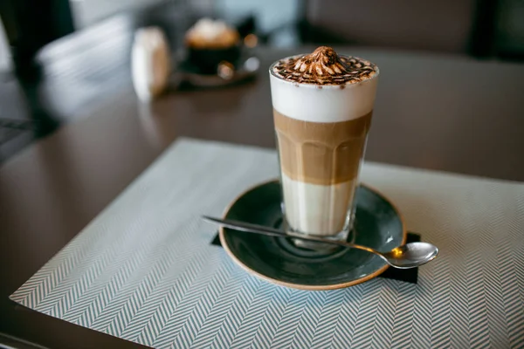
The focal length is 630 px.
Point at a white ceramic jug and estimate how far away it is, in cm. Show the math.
Pixel: (149, 63)
Opposite edges: (148, 100), (150, 27)
Span in the image = √((150 − 148)² + (100 − 27)²) = 73 px
Actual span ≈ 9.9 cm
Distance = focal length × actual span / span in the image = 630 × 9.9 / 73 = 85.4 cm
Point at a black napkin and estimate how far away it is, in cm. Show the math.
Pixel: (389, 271)
Opposite edges: (211, 242), (417, 268)
Span in the image = √((417 − 211)² + (268 − 242)²) = 208 px
Actual span ≈ 16.5 cm
Distance = focal length × actual span / span in the image = 630 × 16.5 / 208 = 50.0 cm
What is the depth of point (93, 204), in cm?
60.2
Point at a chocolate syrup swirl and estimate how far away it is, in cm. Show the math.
Pixel: (325, 68)
Opposite edges: (274, 68), (377, 69)
Span in the image = √((377 − 274)² + (69 − 68)²) = 103 px
Actual span ≈ 8.1 cm
Distance = focal length × actual span / span in the image = 630 × 8.1 / 103 = 49.5 cm
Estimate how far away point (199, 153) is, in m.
0.694
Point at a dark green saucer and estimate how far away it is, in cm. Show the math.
Pixel: (307, 261)
Opposite edges: (220, 240), (402, 243)
Span in the image = √((402 − 220)² + (243 − 240)²) = 182 px
Actual span ≈ 15.2 cm
Distance = focal length × actual span / span in the image = 630 × 15.2 / 182 = 52.6 cm
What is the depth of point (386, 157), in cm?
68.1
